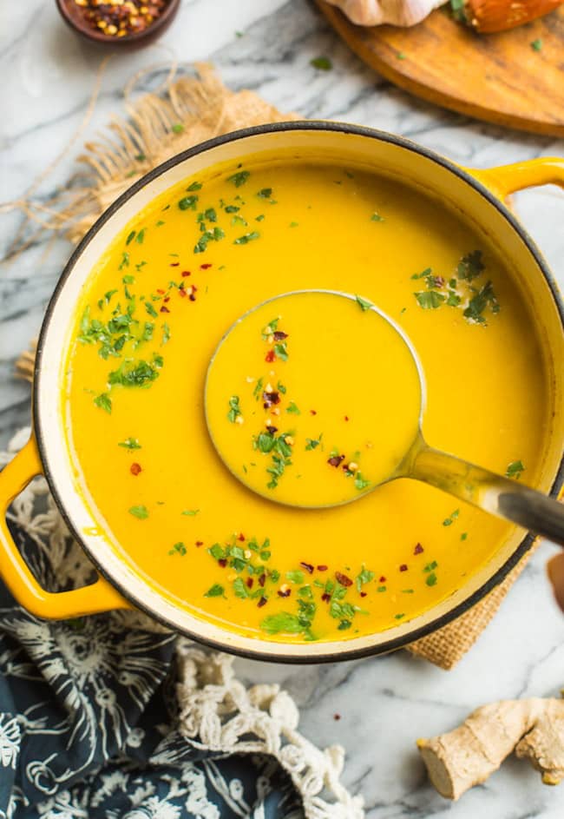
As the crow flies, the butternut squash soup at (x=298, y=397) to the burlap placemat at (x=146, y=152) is 166 mm.
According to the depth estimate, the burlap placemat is 708 mm from the camera.
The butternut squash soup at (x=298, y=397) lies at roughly 630 mm from the camera.
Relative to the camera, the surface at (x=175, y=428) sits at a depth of 643 mm.
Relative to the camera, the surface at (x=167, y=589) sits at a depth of 651 mm.
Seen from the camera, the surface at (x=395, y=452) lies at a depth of 620 mm.
